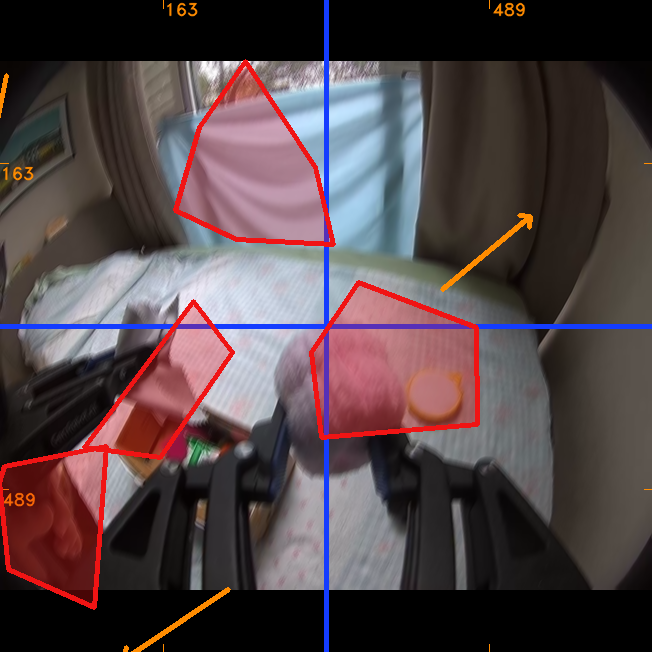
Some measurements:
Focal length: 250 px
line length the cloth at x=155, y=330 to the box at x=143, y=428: 0.387 meters
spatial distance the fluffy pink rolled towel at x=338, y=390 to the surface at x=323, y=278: 0.652 meters
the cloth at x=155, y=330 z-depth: 0.157 meters
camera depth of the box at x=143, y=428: 0.388 meters
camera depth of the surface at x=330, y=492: 0.360 meters
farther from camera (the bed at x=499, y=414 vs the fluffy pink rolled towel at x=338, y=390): the bed
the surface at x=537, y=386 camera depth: 0.405 meters
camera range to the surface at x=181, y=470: 0.066 meters
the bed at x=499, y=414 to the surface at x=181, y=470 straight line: 0.522 meters
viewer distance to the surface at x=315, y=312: 0.627 meters
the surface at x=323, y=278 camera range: 0.710 meters
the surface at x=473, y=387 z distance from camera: 0.443 meters
